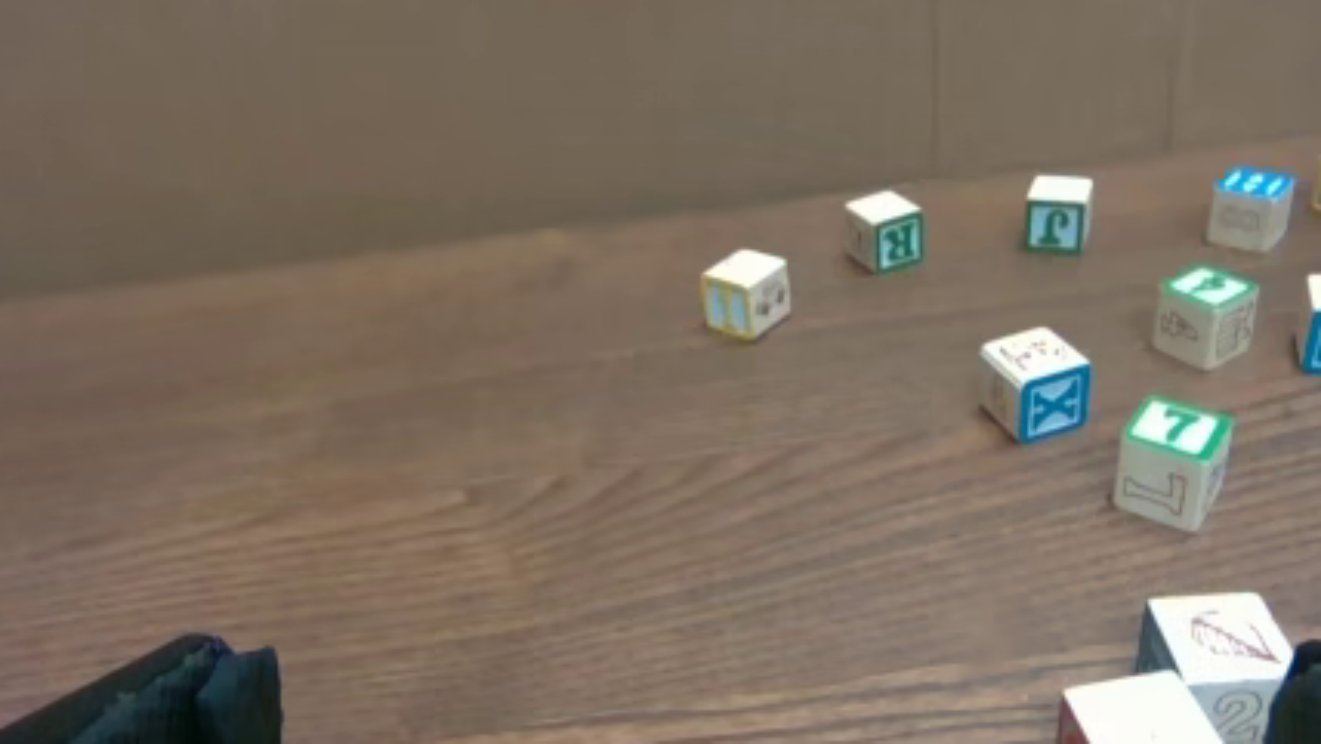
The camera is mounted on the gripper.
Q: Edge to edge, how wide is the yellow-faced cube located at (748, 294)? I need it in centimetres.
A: 3.9 centimeters
